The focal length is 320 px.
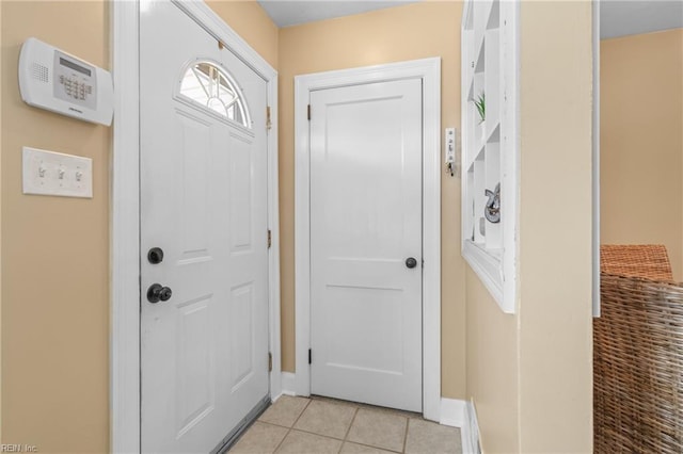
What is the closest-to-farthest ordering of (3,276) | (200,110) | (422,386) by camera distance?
(3,276), (200,110), (422,386)

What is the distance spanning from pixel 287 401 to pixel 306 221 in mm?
1222

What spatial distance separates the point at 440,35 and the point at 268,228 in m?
1.63

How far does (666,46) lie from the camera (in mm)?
2324

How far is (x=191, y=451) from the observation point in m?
1.45

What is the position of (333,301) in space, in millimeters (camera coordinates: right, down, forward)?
(-55, 509, 2164)

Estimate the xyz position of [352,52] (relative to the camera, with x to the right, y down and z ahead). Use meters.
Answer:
(0.08, -1.17, 2.12)

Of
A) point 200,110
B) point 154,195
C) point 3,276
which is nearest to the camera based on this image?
point 3,276

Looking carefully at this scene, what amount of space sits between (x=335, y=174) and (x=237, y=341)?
47.4 inches

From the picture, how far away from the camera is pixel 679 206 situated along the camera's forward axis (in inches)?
90.9

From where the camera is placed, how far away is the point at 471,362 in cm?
162

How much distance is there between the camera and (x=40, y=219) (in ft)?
2.95

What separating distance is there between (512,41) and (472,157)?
103 cm

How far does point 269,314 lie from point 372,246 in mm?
831

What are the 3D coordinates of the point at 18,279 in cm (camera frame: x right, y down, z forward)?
(-87, 14, 85)

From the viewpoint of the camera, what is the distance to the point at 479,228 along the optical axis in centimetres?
145

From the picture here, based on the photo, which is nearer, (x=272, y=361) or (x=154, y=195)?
(x=154, y=195)

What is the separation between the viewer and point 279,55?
2.26m

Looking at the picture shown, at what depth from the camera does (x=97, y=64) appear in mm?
1066

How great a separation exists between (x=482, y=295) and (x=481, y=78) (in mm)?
932

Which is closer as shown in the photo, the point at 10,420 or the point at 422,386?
the point at 10,420

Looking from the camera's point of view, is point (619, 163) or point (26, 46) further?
point (619, 163)

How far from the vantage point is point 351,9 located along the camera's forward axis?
2059mm
